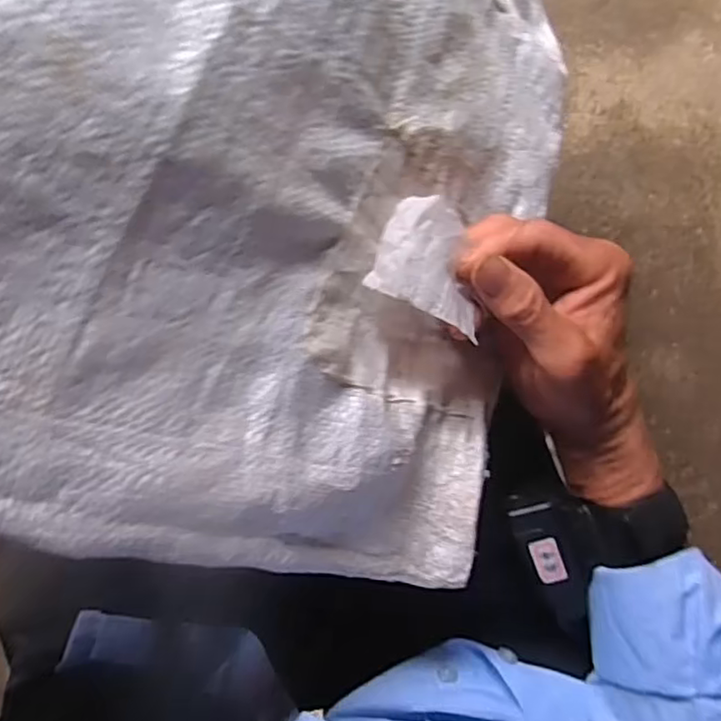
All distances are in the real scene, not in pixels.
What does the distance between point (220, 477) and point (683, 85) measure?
80.0 centimetres

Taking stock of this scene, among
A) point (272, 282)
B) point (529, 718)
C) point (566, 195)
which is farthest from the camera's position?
point (566, 195)

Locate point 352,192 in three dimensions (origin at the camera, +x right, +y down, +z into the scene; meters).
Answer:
(-0.004, -0.074, 0.270)

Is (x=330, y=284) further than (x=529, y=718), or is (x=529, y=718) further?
(x=529, y=718)

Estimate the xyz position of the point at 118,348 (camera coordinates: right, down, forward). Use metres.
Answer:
(-0.081, -0.005, 0.216)

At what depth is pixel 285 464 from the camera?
25.5cm

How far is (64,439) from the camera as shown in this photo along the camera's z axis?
0.209 metres

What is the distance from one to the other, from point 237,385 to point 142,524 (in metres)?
0.057

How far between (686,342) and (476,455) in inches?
21.71

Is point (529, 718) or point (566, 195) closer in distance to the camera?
point (529, 718)

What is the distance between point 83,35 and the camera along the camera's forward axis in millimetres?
185

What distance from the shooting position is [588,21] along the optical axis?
0.752 metres

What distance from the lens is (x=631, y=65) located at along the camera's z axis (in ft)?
2.470

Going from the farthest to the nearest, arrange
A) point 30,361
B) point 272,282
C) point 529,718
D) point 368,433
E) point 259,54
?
point 529,718
point 368,433
point 272,282
point 259,54
point 30,361

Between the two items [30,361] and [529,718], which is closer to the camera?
[30,361]

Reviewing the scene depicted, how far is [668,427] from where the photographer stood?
0.752m

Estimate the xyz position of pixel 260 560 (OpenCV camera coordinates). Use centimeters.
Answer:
(-3.9, 7.7, 25.9)

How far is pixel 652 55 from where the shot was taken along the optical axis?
0.753m

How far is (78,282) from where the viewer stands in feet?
0.666

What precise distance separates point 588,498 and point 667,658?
0.270ft

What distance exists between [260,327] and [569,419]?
17.0 cm

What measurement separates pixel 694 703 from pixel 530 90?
349 millimetres

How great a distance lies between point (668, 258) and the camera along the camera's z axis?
2.472ft
